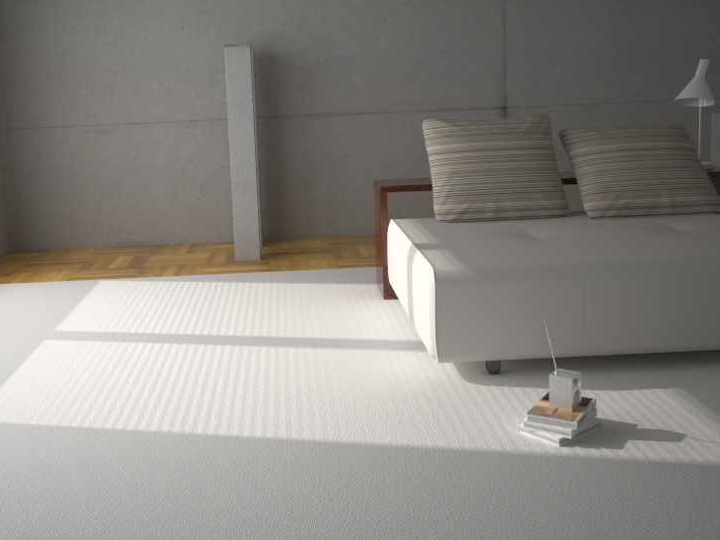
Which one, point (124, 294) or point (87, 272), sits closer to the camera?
point (124, 294)

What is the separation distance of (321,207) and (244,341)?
127 inches

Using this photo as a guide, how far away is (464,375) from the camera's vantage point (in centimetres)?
414

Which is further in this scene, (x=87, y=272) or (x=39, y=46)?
(x=39, y=46)

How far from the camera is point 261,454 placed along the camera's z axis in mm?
3306

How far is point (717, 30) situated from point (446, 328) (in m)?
5.30

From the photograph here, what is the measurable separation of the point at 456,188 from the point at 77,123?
153 inches

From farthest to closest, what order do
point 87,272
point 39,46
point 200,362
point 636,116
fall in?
point 636,116 > point 39,46 > point 87,272 > point 200,362

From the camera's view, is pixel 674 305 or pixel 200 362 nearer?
pixel 674 305

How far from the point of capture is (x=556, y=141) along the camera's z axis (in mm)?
7909

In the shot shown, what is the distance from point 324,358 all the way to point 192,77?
3941 mm

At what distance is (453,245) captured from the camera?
4.49 metres

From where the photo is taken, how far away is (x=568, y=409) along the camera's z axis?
134 inches

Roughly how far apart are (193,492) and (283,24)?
532 cm

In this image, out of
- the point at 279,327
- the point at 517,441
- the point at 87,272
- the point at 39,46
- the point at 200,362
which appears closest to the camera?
the point at 517,441

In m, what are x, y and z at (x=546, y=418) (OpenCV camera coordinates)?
(0.69, 0.55, 3.37)

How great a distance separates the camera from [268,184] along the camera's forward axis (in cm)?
776

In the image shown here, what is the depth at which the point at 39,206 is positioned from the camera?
7612 mm

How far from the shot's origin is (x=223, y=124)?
7.61m

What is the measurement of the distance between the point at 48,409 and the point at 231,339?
1.22 m

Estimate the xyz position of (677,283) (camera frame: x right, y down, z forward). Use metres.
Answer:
(1.41, 0.05, 4.03)

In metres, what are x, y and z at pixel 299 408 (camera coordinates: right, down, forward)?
(-0.26, 0.58, 3.76)

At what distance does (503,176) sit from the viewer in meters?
5.21
